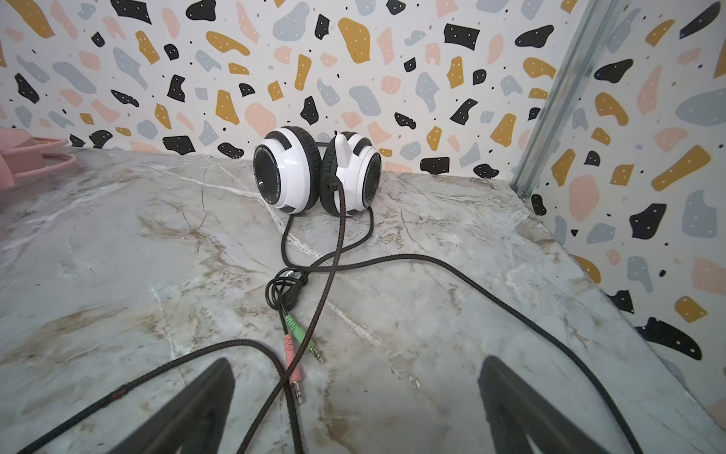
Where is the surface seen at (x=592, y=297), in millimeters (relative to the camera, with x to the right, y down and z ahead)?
(245, 71, 264)

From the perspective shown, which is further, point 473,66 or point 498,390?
point 473,66

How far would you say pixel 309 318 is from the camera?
22.6 cm

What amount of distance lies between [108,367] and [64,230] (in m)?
0.209

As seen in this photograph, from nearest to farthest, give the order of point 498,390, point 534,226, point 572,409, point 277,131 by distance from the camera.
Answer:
point 498,390, point 572,409, point 277,131, point 534,226

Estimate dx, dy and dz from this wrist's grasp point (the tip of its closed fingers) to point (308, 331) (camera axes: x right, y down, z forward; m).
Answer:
(-0.035, 0.025, 0.098)

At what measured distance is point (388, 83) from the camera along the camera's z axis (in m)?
0.424

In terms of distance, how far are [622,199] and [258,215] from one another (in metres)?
0.469

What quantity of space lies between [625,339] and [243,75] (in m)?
0.580

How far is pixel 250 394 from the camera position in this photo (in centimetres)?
17.8

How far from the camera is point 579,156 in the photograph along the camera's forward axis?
1.276ft

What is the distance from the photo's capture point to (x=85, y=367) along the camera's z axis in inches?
7.24

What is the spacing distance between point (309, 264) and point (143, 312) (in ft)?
0.483

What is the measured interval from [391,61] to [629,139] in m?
0.333

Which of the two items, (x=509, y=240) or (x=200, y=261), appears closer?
(x=200, y=261)

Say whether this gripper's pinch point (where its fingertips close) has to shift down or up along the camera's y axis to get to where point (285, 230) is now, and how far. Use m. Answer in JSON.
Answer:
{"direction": "up", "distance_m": 0.043}

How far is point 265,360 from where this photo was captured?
7.70 inches

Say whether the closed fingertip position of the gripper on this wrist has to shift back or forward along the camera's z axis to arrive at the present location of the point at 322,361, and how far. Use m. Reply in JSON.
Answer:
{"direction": "forward", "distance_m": 0.102}

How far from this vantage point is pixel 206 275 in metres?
0.255

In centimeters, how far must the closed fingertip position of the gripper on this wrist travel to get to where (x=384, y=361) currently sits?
12.0

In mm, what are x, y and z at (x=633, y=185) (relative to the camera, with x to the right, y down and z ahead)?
(339, -45, 312)

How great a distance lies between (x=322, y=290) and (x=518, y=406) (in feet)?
0.639

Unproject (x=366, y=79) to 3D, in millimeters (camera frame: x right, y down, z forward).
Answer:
(15, -226, 423)

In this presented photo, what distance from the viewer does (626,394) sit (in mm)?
193

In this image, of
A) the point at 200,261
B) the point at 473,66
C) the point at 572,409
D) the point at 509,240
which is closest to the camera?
the point at 572,409

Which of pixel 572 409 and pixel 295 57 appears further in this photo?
pixel 295 57

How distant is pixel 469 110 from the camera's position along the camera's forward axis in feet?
1.446
